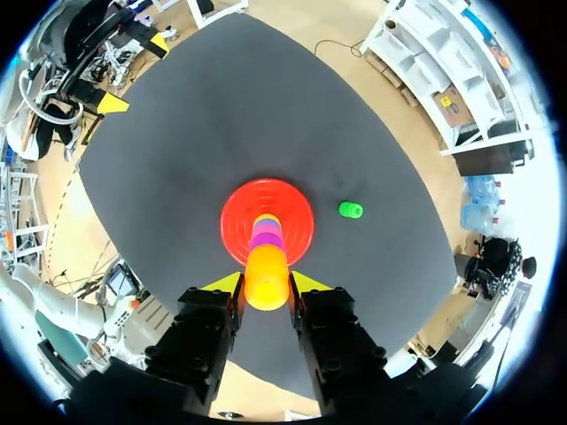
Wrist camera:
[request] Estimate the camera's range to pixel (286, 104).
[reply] 13.2 inches.
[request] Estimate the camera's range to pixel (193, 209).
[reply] 13.4 inches.
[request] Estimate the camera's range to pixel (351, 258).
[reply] 14.0 inches.
